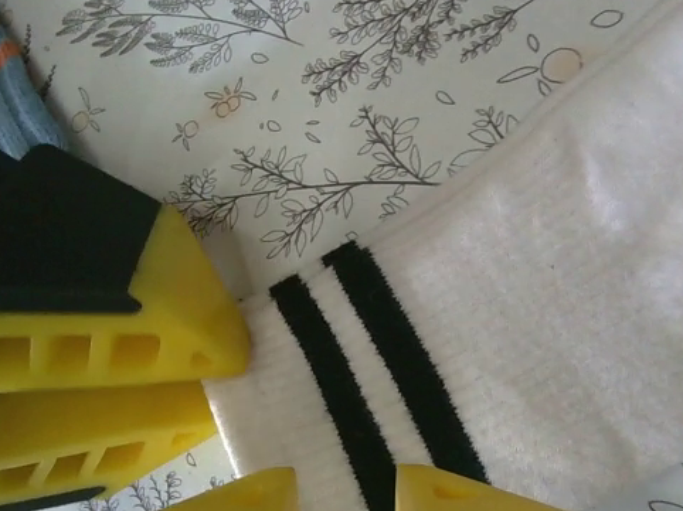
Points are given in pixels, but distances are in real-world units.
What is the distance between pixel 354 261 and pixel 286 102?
0.185ft

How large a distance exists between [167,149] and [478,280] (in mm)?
110

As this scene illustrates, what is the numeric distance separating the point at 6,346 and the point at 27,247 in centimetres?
2.0

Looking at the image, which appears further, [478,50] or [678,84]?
[478,50]

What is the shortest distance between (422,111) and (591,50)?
0.134ft

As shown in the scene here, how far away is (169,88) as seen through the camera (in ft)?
0.602

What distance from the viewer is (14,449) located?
0.115m

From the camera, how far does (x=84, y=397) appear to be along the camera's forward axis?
5.08 inches

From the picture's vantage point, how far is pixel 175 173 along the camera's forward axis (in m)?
0.176

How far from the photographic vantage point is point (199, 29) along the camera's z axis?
183mm

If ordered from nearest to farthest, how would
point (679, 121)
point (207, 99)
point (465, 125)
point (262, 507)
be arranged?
point (262, 507), point (679, 121), point (465, 125), point (207, 99)

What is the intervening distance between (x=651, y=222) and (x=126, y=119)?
161 millimetres

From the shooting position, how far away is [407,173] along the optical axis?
14.2 centimetres

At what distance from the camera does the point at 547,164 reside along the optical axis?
0.122 meters

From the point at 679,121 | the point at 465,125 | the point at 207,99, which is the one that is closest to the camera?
the point at 679,121

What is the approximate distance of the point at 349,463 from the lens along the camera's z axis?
124 millimetres

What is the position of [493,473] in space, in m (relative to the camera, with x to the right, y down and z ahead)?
(0.032, 0.045, 0.113)

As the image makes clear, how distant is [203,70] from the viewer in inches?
7.04

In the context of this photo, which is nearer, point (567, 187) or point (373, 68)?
point (567, 187)

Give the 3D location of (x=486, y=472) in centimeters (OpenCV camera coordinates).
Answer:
(3.0, 4.5, 11.3)

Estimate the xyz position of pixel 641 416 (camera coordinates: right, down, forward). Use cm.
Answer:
(5.9, 3.2, 10.7)

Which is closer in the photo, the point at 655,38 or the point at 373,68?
the point at 655,38

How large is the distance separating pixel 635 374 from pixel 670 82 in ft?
0.205
